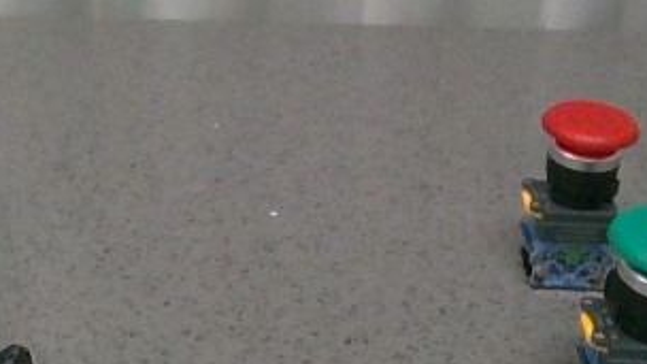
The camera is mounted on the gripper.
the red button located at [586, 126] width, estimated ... 3.6 cm
